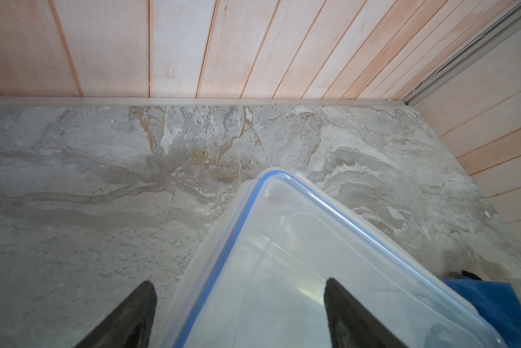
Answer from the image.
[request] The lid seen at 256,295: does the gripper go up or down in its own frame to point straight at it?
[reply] For pointing at the lid seen at 256,295, the required vertical shift in the gripper frame is down.
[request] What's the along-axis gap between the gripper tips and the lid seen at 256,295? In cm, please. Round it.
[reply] Moving straight along its axis, the tool tip reaches the level of the lid seen at 256,295 after 5 cm.
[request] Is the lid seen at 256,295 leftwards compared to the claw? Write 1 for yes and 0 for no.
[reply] 0
